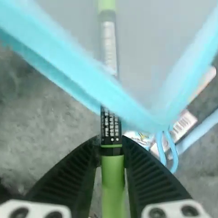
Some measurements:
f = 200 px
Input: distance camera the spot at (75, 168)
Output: Around 10.2 centimeters.
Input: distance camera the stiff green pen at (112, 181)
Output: Around 11.9 centimeters.
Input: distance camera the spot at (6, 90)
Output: Around 22.4 centimeters.
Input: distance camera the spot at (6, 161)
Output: Around 26.1 centimeters.
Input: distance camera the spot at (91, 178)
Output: Around 10.4 centimeters.
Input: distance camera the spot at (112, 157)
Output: Around 11.7 centimeters.
